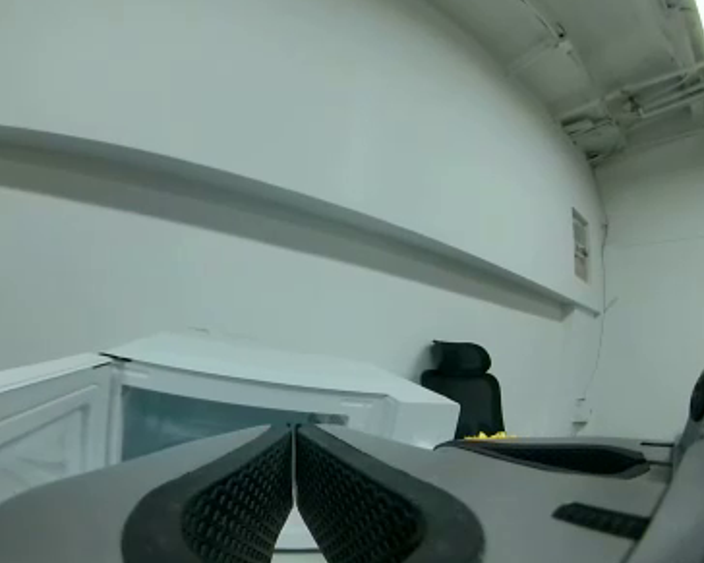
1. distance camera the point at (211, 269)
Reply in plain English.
The range from the camera to the point at (211, 269) is 896 millimetres.
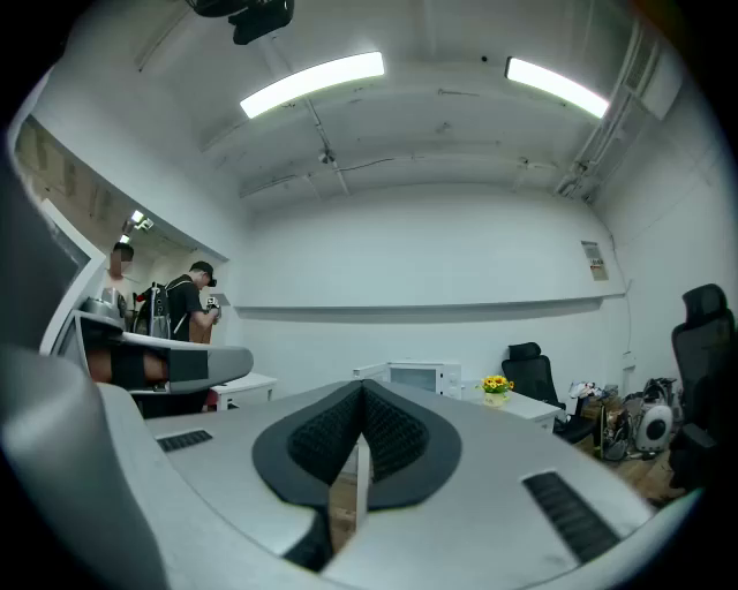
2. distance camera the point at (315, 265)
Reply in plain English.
The range from the camera to the point at (315, 265) is 1991 millimetres.
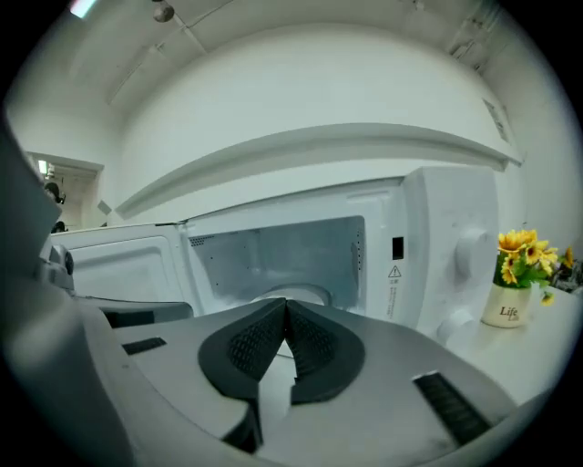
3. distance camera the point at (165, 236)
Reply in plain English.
The range from the camera to the point at (165, 236) is 189 millimetres.
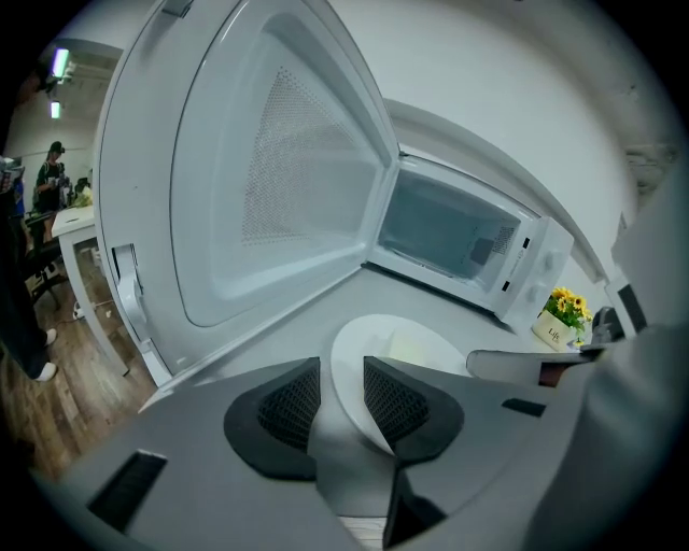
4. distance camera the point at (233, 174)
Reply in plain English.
The range from the camera to the point at (233, 174) is 66 millimetres.
